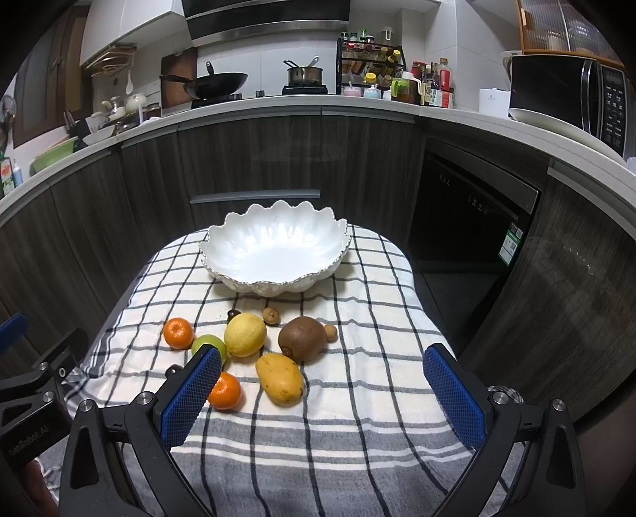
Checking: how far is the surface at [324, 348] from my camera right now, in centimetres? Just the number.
32.9

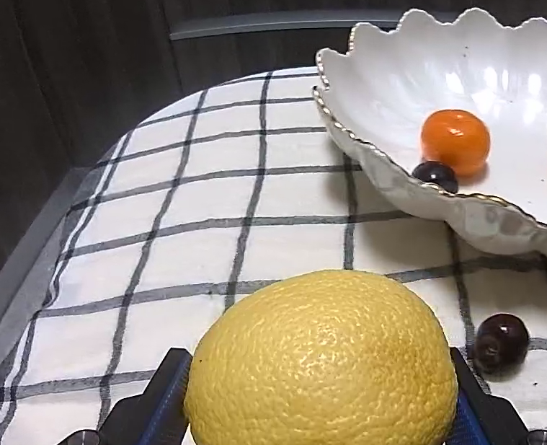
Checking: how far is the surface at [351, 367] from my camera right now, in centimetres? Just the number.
7.4

